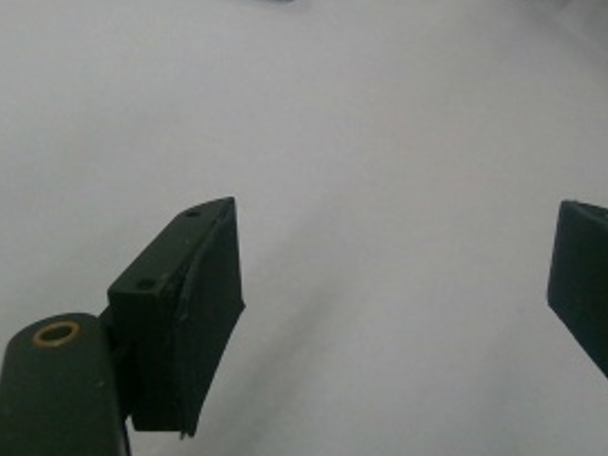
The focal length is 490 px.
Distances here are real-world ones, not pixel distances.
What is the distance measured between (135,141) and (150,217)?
0.108 feet

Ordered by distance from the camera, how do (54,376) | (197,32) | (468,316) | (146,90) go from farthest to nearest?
1. (197,32)
2. (146,90)
3. (468,316)
4. (54,376)

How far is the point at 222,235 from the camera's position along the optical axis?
0.304ft

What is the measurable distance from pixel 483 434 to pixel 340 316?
2.39 inches

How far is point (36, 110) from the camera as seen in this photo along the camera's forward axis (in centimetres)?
18.1

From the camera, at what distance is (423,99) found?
229 millimetres

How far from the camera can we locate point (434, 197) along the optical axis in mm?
200

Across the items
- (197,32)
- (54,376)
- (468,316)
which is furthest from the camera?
(197,32)

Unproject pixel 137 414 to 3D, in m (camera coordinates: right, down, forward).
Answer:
(-0.025, 0.028, 0.075)

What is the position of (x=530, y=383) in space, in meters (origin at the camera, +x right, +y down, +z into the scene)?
(0.081, 0.056, 0.166)

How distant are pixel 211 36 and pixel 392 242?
0.122 meters

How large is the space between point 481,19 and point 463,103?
0.078 metres

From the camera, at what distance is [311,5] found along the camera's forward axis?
245 mm

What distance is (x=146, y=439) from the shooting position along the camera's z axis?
0.445 feet

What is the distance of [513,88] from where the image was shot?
24.9 centimetres

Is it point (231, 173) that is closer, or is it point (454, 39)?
point (231, 173)

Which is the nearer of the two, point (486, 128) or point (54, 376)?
point (54, 376)

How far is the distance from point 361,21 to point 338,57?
33 mm

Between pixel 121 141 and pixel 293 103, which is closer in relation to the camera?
pixel 121 141

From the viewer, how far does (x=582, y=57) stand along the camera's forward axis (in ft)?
0.918

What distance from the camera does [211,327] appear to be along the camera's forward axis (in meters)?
0.088

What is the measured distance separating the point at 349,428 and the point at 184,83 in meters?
0.146

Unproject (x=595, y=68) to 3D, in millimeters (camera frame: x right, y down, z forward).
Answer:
(177, -97, 278)
